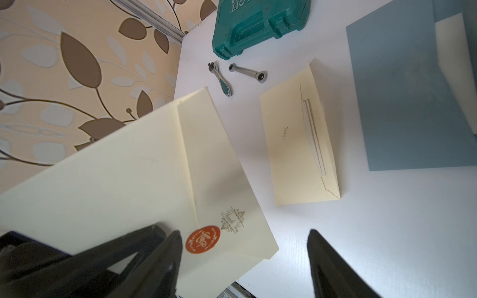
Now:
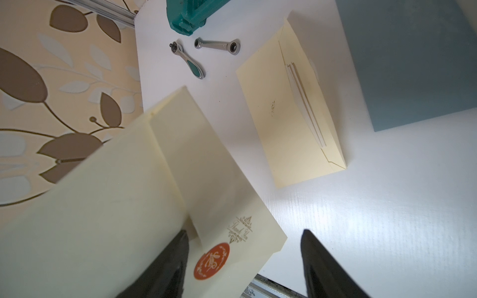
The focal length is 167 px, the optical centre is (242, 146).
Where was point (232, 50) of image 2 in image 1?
[260, 79]
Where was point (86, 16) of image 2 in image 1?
[146, 29]
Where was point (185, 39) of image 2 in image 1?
[222, 62]
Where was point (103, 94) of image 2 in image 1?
[142, 91]
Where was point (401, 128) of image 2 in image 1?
[392, 172]
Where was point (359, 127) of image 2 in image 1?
[356, 164]
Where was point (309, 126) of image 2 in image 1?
[314, 154]
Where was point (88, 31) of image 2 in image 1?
[145, 40]
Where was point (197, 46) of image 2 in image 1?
[230, 69]
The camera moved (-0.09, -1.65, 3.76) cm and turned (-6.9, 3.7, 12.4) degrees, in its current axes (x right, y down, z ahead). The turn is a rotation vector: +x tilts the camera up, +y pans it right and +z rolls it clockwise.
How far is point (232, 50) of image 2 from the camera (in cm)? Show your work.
Same point in image 1: (260, 79)
Lens distortion: small, but non-square pixels can throw off triangulation
Depth: about 32.3 cm
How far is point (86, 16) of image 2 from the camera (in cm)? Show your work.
Same point in image 1: (146, 29)
Lens distortion: small, but non-square pixels can throw off triangulation
Depth: about 55.2 cm
